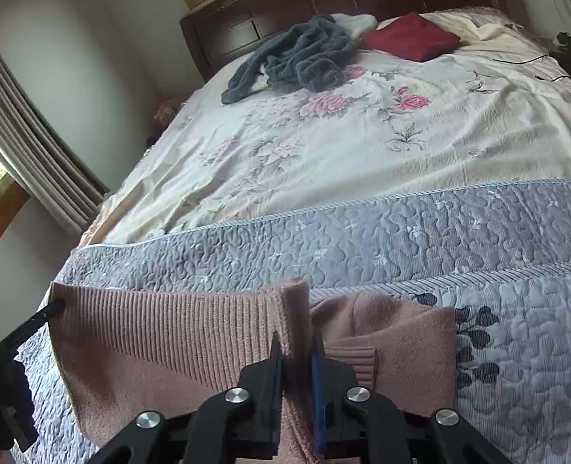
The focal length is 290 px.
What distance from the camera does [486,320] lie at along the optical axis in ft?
0.732

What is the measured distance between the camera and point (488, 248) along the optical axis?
273mm

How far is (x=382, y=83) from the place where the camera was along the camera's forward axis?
0.686 metres

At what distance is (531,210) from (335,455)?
0.383 m

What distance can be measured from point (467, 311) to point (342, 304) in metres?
0.143

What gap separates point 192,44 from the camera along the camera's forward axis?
1.473 metres

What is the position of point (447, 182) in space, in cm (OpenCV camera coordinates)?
(23.6, -7.9, 37.4)

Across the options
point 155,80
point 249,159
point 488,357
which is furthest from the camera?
point 155,80

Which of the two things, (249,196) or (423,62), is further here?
(423,62)

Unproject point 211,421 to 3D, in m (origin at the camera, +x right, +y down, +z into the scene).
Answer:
(-0.019, 0.045, 0.058)

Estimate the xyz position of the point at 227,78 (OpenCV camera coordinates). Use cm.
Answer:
(-27.7, -74.0, 122.3)

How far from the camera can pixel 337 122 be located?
65.9 cm

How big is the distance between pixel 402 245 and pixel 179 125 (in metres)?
1.214

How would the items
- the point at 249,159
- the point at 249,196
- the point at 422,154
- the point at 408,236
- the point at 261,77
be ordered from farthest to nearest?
1. the point at 261,77
2. the point at 249,159
3. the point at 249,196
4. the point at 422,154
5. the point at 408,236

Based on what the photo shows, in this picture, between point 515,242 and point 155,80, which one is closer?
point 515,242

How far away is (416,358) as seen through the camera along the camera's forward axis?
0.721ft

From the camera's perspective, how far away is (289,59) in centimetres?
95.5

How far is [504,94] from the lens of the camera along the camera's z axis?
17.69 inches

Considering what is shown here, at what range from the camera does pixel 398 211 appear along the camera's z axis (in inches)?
15.14

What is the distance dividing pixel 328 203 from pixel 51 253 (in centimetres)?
143.7

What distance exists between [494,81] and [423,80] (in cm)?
19.6
